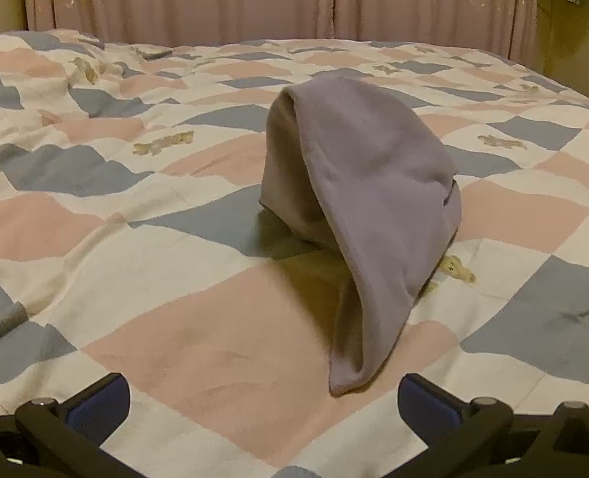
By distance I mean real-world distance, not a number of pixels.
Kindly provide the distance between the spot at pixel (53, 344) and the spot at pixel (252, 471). ~14.3 centimetres
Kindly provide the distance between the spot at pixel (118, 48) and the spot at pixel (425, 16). ~150.5 centimetres
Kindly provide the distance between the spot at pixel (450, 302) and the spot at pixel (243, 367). ~15.0 centimetres
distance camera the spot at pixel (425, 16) ~178.2 centimetres
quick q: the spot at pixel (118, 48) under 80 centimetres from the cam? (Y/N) N
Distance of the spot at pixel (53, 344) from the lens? ~21.2 centimetres
